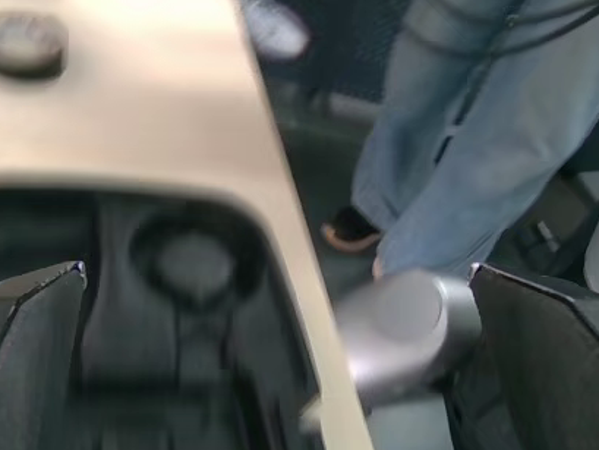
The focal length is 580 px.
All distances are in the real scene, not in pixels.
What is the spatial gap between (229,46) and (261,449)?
0.300 meters

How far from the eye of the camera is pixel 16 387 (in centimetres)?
6.8

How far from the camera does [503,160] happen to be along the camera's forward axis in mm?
951

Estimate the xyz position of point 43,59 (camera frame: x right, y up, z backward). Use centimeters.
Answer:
(-14.7, 9.6, -32.1)

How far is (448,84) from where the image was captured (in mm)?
1072

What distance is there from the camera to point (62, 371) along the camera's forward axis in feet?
0.295

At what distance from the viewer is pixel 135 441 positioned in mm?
175

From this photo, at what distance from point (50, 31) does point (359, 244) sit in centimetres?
107.9

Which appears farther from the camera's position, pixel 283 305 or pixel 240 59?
pixel 240 59

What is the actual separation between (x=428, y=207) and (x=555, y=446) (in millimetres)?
1021

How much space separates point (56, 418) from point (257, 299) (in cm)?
14.7

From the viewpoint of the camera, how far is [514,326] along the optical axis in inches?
3.72

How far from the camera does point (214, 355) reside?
0.214 metres

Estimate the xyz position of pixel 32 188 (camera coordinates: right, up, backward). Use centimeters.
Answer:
(-11.2, 1.6, -23.2)

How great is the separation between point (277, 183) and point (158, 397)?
0.499ft

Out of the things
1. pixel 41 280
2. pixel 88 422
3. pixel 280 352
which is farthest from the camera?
pixel 280 352

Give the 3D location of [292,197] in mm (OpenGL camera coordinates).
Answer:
(-5, 15, -317)

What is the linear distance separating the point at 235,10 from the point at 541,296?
41.1 cm

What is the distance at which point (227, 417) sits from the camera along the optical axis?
206 millimetres

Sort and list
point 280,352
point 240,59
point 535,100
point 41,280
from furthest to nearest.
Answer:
point 535,100 → point 240,59 → point 280,352 → point 41,280

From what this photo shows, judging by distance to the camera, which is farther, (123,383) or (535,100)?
(535,100)

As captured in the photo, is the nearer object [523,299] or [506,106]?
[523,299]

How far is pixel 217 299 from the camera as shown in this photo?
230 mm
